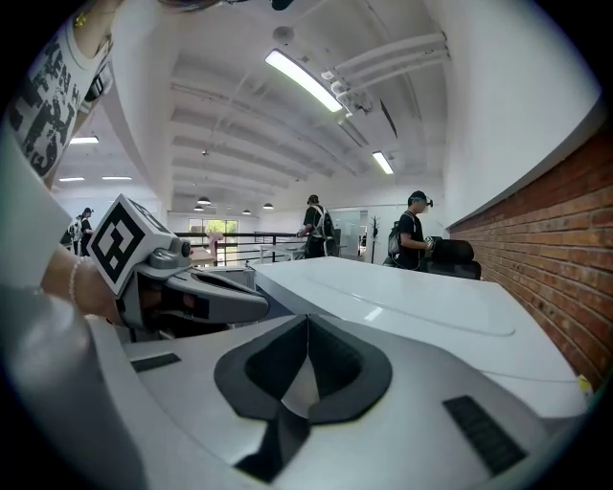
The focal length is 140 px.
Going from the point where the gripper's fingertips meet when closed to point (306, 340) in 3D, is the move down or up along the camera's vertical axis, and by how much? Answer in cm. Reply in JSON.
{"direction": "down", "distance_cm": 2.0}

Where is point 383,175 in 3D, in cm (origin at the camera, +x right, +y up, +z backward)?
(245.1, 223.5, -417.0)

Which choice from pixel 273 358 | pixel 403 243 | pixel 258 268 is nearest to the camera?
pixel 273 358

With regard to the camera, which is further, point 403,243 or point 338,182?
point 338,182

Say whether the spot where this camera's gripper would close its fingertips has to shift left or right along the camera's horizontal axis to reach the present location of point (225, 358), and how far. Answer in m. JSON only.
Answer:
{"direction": "left", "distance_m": 0.028}

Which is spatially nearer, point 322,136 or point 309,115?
point 309,115

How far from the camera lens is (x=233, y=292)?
127 millimetres

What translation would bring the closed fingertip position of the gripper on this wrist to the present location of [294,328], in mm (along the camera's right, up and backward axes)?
(-2, -2, 21)

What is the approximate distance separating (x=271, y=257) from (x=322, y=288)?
12.013ft

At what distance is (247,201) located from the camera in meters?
5.50

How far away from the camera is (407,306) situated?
0.421 ft

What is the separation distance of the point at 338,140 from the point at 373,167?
1.77 metres

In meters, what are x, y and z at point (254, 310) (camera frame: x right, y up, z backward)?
(-0.053, -0.065, -0.128)

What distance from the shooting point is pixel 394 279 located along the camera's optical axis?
0.22m

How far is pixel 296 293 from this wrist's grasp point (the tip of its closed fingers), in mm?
64

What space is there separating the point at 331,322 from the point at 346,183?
18.180 ft

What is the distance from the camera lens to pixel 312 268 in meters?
0.29

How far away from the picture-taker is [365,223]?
4.63 metres

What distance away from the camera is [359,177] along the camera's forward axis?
15.335 feet

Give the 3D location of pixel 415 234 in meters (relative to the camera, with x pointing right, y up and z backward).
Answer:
(1.189, 0.097, -1.400)

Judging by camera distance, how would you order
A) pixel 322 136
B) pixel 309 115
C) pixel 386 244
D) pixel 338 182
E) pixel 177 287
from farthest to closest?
pixel 338 182 > pixel 386 244 > pixel 322 136 > pixel 309 115 > pixel 177 287

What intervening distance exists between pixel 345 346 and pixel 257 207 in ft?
20.20

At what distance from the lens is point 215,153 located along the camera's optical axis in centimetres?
336.7

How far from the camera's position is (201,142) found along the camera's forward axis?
2813 millimetres

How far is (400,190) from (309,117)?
3343 mm

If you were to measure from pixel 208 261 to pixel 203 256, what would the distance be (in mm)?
149

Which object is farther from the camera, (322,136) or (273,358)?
(322,136)
